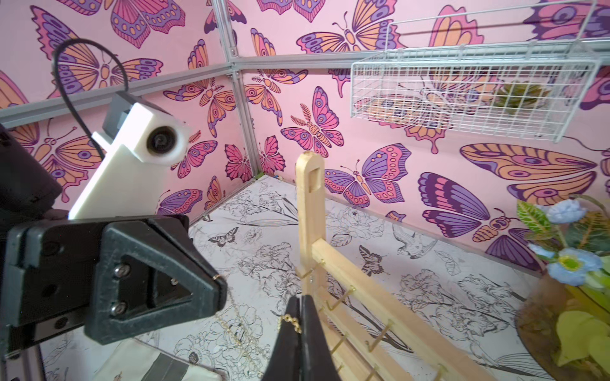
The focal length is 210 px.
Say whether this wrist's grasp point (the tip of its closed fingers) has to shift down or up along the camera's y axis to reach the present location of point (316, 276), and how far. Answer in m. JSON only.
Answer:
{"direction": "down", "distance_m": 0.055}

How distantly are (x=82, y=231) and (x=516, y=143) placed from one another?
2.034 feet

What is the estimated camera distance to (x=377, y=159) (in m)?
0.598

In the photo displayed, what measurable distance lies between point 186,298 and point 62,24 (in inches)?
25.28

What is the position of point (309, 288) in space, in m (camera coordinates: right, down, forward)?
(0.013, 0.122, 0.276)

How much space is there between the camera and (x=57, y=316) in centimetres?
12.1

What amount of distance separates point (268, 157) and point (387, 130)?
1.629 feet

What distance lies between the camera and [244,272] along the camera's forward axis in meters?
0.537

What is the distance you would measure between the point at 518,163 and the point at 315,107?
0.477 m

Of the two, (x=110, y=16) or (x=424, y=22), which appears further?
(x=110, y=16)

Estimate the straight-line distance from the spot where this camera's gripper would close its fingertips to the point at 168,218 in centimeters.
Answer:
12.1

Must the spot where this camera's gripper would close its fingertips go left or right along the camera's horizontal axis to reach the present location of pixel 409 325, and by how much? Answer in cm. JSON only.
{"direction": "right", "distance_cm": 8.7}

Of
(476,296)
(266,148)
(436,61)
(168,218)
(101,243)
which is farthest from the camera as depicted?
(266,148)

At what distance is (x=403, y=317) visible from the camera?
17.5 cm

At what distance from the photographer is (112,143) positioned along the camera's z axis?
0.460 feet

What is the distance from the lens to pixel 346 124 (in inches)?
23.95

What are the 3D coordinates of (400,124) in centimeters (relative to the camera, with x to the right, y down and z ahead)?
(24.5, -14.1, 52.1)

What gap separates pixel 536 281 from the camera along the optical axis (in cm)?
45.0

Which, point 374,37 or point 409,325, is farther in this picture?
point 374,37

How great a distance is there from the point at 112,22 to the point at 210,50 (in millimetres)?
246

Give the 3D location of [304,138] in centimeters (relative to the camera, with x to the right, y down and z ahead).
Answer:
(1.7, -15.2, 72.5)

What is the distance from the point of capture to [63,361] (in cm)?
42.1

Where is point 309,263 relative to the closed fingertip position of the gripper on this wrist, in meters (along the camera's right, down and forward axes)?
(0.011, 0.033, 0.158)

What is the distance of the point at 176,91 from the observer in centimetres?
63.7

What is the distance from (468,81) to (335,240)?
438 millimetres

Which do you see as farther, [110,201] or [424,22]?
[424,22]

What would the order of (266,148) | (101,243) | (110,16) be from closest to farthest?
(101,243) < (110,16) < (266,148)
